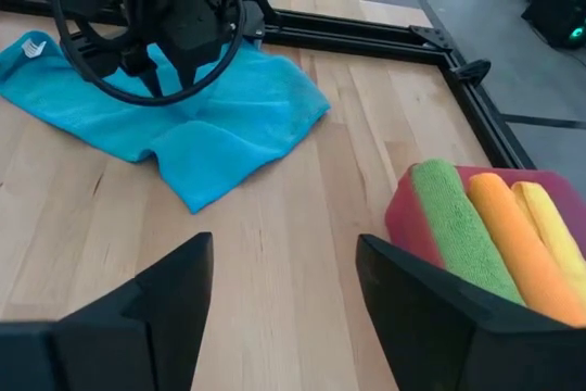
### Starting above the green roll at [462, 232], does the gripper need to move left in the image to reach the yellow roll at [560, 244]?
No.

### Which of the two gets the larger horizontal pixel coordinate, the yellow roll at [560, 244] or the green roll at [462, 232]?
The yellow roll.

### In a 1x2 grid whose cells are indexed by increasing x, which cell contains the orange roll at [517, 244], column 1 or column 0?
Column 1.

